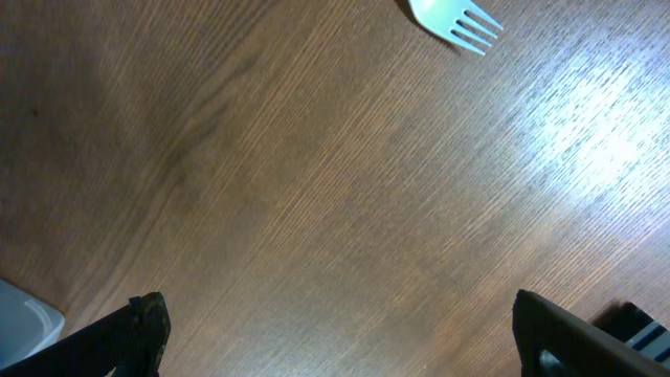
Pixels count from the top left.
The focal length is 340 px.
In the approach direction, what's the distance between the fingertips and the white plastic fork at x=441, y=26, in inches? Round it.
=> 6in more.
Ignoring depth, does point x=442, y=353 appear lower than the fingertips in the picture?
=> Yes.
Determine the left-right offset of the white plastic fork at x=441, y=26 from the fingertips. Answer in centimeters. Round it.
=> Best guess: 6cm to the right.
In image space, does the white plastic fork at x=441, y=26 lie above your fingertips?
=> Yes.
